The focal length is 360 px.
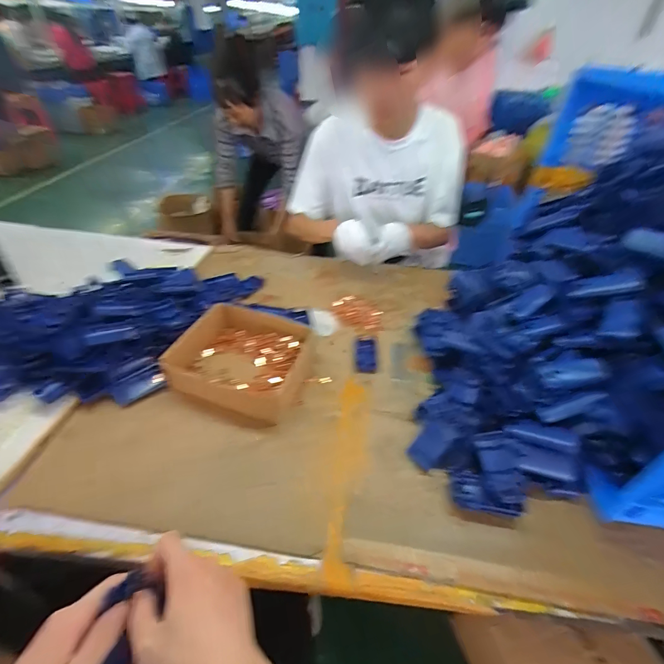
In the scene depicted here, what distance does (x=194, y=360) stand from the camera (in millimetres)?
664

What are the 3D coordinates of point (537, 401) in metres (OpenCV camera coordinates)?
(0.306, 0.104, 0.535)

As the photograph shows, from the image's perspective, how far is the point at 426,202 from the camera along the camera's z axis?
0.998m

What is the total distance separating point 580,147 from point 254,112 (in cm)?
113.5

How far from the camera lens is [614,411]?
48.9 cm

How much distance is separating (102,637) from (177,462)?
0.255 m

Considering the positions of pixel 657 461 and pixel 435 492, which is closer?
pixel 657 461

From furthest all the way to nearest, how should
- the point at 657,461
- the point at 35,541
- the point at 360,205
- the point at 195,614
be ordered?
the point at 360,205
the point at 35,541
the point at 657,461
the point at 195,614

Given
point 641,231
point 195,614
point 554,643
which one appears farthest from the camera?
point 554,643

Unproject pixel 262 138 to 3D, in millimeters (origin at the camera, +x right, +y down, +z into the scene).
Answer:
(-318, -880, 1635)

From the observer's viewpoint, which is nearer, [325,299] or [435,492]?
[435,492]

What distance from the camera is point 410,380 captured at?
2.194 ft

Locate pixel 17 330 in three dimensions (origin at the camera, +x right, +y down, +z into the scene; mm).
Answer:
(-508, -3, 582)

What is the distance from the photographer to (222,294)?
83.3 centimetres

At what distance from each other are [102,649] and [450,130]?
1069 millimetres

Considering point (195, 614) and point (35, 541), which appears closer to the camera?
point (195, 614)

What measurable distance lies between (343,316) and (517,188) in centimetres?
104.5

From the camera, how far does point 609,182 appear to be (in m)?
0.712

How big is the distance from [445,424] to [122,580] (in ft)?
1.425

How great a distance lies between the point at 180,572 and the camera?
30.4 cm

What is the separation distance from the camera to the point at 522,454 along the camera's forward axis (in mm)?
523

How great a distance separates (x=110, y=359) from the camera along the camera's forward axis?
23.84 inches

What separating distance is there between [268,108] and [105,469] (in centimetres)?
148.4
